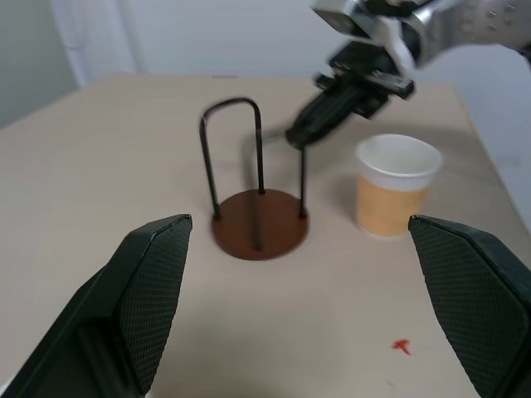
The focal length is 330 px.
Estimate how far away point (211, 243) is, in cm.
33.3
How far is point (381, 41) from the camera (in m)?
0.268
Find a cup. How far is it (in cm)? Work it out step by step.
Location: (395, 196)
Edge pixels: (358, 186), (429, 186)
Apparent size = 429 - 358 = 71 px
True size ~ 6.0 cm
Depth = focal length * true size / apparent size = 330 * 6.0 / 71 = 27.9 cm
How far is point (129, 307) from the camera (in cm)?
6.3
